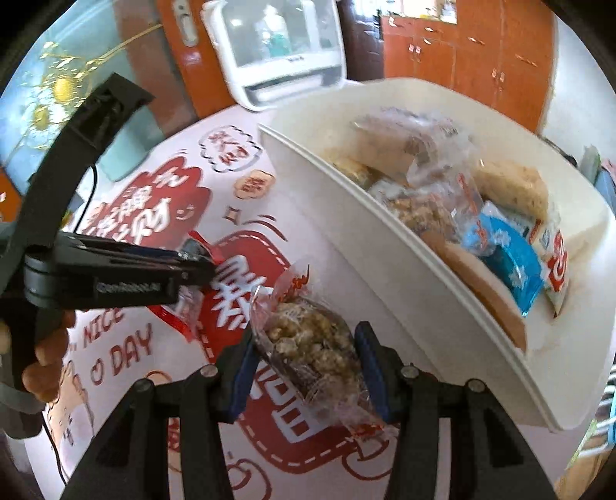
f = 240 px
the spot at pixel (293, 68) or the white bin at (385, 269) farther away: spot at pixel (293, 68)
